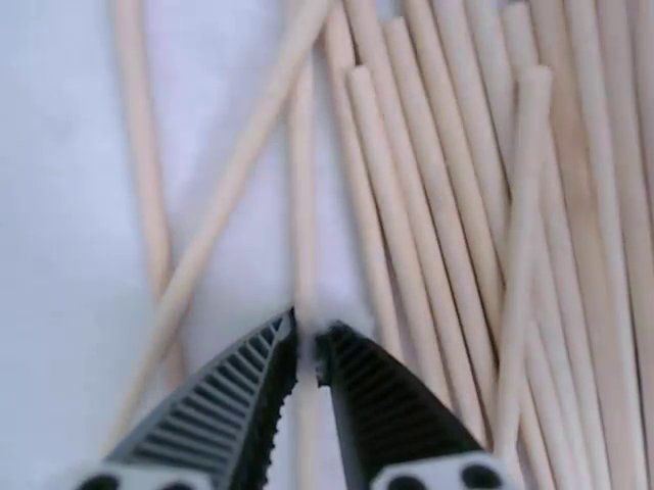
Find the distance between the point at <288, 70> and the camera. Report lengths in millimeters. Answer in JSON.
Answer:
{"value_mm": 100}
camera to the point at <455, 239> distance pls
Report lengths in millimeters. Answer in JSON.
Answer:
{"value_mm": 118}
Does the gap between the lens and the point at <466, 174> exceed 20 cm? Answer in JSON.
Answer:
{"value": false}
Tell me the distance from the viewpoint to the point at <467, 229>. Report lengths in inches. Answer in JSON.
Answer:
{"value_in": 4.6}
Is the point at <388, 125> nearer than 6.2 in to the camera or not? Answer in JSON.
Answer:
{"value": true}
